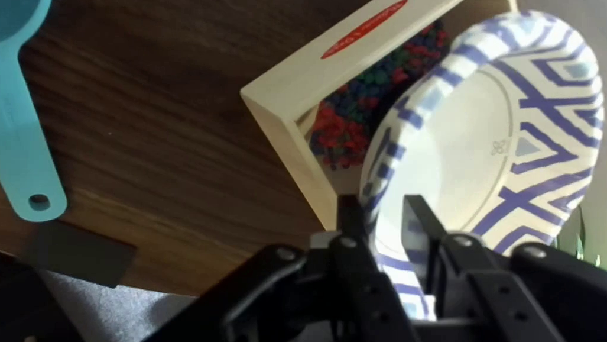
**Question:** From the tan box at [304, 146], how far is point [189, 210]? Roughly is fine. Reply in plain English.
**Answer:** About 9 centimeters.

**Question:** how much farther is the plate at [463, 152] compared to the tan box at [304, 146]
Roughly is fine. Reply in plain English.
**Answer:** The plate at [463, 152] sits 7 centimeters further back.

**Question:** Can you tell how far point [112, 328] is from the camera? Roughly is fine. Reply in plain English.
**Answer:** The depth is 96 centimeters.

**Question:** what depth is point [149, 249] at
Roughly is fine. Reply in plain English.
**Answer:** 24 centimeters from the camera.

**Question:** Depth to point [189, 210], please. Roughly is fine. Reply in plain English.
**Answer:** Depth: 24 centimeters.

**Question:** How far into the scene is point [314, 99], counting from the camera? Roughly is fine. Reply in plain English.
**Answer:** That's 18 centimeters.

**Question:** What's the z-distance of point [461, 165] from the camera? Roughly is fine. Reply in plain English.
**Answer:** Close to 26 centimeters.

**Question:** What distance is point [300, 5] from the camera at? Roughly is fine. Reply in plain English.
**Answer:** 23 centimeters, roughly.

